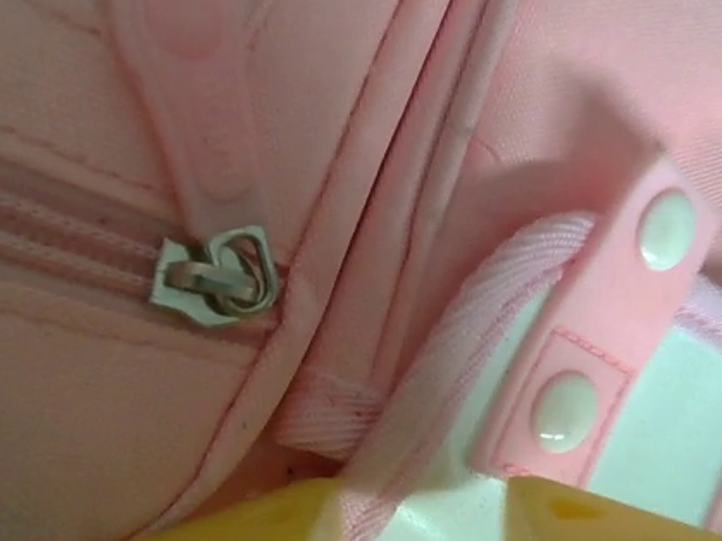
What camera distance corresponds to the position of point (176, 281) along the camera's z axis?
78mm

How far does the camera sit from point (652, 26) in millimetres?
112

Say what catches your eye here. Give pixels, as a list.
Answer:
- metal zipper slider [221,274]

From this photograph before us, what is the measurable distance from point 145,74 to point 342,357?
0.042m

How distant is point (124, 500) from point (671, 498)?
0.291 ft

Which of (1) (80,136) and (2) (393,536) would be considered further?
(2) (393,536)

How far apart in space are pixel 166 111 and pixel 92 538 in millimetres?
49

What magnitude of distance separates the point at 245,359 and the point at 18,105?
3.8cm

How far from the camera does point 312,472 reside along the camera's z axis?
0.306 ft

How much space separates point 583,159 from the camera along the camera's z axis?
0.354 feet

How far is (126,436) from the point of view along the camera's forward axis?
7.8 cm

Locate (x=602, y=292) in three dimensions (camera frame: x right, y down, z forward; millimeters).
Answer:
(37, 3, 100)

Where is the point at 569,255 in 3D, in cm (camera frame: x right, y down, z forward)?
(3.2, -0.2, 10.0)

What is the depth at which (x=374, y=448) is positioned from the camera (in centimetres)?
9.0

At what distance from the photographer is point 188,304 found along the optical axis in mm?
79

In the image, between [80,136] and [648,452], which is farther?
[648,452]

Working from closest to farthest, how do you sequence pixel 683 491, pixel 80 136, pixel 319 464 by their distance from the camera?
pixel 80 136, pixel 319 464, pixel 683 491

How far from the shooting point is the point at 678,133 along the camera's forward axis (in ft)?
0.378
